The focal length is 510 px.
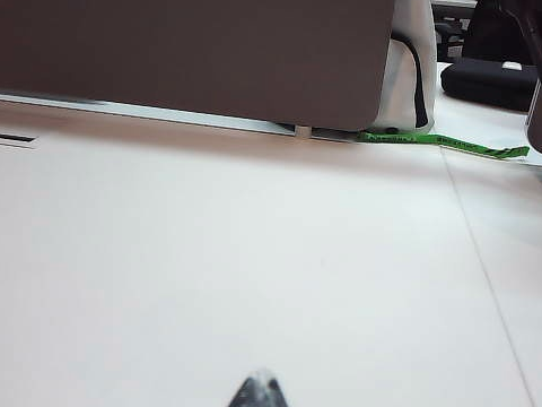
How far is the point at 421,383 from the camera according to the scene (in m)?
0.322

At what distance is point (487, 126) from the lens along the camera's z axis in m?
0.826

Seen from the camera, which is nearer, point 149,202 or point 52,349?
point 52,349

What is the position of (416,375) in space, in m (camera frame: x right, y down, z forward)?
(0.093, 0.110, 0.328)

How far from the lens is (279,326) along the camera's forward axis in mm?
364

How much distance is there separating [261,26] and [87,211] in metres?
0.316

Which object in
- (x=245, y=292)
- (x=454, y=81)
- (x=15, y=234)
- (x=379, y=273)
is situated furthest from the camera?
(x=454, y=81)

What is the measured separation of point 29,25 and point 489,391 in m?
0.693

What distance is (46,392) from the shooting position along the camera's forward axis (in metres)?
0.308

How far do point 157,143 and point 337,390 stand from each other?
17.15 inches

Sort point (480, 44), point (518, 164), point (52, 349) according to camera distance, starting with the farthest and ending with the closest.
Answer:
point (480, 44)
point (518, 164)
point (52, 349)

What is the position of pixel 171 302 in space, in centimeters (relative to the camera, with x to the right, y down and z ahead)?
(-7.2, 7.1, 38.4)

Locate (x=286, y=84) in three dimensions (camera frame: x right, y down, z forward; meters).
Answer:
(0.020, -0.158, 0.673)

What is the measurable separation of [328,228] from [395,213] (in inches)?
3.32

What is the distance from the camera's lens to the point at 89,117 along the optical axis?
2.415ft

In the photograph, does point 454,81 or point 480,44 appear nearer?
point 454,81

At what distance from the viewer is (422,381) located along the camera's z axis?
0.324 meters

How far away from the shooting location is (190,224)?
48.5 centimetres

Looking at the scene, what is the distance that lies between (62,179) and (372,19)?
1.309 feet

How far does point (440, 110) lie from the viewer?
2.956 ft

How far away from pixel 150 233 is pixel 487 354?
291mm

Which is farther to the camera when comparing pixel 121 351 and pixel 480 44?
pixel 480 44

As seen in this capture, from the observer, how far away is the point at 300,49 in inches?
25.50
